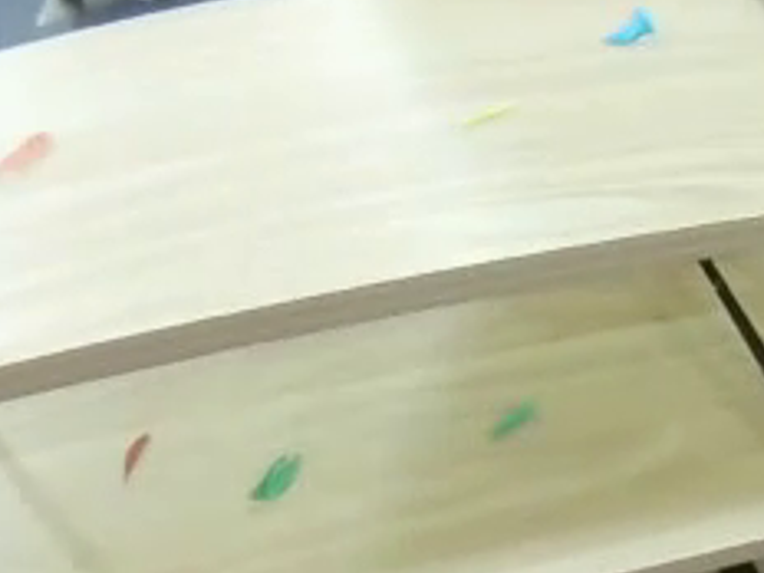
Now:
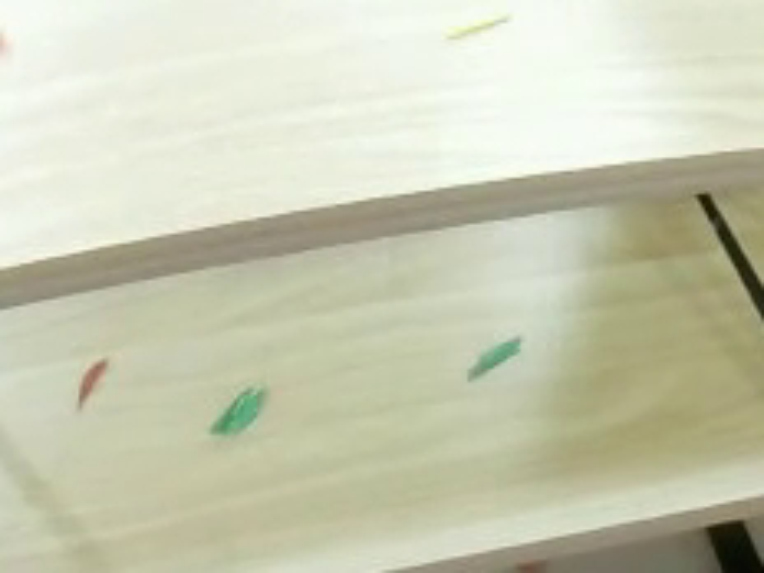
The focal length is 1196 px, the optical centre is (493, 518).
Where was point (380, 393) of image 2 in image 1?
[406, 457]
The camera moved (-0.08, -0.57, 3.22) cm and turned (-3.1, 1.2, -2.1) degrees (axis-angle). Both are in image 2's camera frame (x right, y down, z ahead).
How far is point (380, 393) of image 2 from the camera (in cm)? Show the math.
In image 1: (406, 457)
Lens distortion: small
Corrected for the turn = (406, 457) rotated by (3.1, -1.2, 2.1) degrees = (384, 388)
Disparity in y = 388 - 393 = -5 px, too small to triangulate
Depth ≈ 50.2 cm
